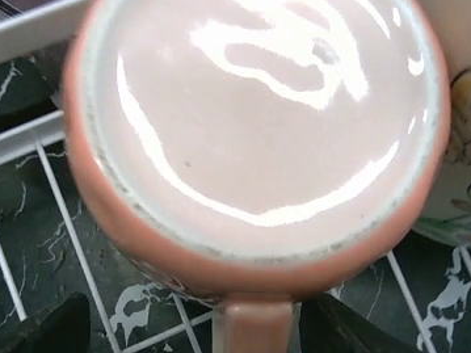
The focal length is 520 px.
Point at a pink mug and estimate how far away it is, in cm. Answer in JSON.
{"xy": [256, 78], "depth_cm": 9.9}
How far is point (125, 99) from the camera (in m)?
0.098
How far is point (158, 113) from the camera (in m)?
0.098
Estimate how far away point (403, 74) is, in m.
0.100
